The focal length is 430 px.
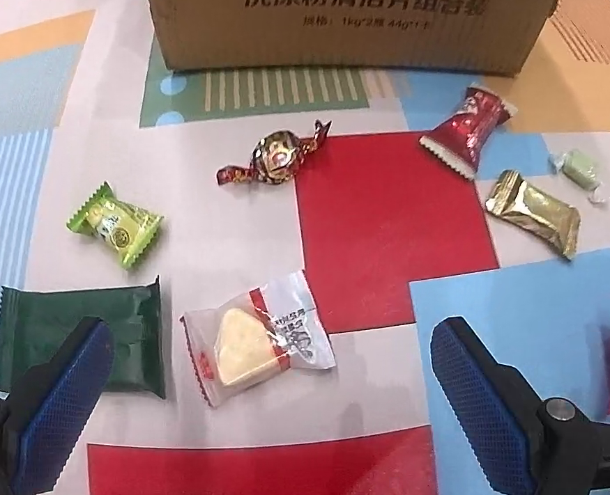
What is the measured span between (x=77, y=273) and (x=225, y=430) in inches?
4.13

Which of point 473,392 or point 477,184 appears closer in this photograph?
point 473,392

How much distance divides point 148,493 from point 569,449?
0.533ft

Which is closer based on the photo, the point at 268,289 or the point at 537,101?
the point at 268,289

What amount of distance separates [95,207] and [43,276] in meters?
0.048

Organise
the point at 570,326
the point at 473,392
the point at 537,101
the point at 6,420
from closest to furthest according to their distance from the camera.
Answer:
the point at 6,420, the point at 473,392, the point at 570,326, the point at 537,101

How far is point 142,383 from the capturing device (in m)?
0.165

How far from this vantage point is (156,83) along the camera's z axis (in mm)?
241

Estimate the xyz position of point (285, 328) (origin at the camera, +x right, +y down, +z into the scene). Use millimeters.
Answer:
(-8, 34, 176)

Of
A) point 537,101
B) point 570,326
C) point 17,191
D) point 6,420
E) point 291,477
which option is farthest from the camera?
point 537,101

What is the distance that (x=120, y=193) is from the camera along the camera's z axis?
0.211 metres

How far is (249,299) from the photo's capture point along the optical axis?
183 millimetres

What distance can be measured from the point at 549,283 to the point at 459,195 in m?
0.067

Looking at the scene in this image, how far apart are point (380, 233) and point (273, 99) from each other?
0.330 ft

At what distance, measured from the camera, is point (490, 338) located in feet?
0.609

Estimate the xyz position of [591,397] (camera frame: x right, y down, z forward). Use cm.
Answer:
(14.6, 7.9, 17.3)

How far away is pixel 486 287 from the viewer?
195 mm

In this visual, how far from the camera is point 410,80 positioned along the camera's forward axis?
0.246 m

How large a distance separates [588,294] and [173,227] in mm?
221

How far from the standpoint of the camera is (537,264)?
0.656ft

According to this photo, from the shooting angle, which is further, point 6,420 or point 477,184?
point 477,184

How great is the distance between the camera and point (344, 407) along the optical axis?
6.84 inches

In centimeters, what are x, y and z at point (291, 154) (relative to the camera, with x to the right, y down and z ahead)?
(-0.6, -4.4, 20.1)
